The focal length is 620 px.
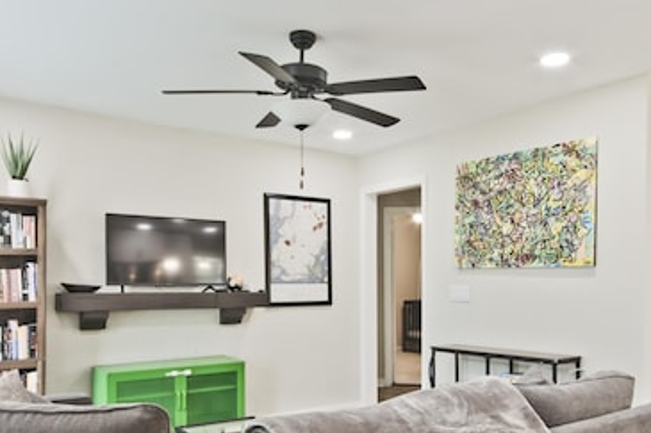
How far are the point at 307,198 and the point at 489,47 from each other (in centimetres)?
271

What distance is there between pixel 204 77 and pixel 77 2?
1019 millimetres

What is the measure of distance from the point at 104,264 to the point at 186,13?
2353mm

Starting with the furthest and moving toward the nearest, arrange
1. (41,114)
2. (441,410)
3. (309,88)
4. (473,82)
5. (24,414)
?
1. (41,114)
2. (473,82)
3. (309,88)
4. (441,410)
5. (24,414)

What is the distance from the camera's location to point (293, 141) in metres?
5.53

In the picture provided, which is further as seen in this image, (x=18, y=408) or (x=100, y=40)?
(x=100, y=40)

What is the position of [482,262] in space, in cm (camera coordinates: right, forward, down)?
(118, 455, 35)

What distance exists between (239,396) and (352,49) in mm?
2759

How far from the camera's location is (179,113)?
469cm

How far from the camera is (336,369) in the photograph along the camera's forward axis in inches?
224

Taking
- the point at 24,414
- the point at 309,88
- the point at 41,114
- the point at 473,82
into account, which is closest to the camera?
the point at 24,414

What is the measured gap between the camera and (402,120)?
4720mm

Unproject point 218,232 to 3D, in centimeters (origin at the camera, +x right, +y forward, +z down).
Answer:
(-87, 517, 14)

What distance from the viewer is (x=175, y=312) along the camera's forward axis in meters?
4.94

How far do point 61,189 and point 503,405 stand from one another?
3.76 meters

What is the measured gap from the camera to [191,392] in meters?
4.64

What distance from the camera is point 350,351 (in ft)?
19.0

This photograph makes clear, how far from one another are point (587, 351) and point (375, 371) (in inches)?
96.5

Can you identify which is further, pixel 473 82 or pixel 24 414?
pixel 473 82

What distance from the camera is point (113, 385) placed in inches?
169

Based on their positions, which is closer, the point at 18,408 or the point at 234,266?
the point at 18,408

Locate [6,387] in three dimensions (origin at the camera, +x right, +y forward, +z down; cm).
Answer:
(-119, 236, 65)

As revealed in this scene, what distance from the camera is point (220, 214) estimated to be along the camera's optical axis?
5254 mm
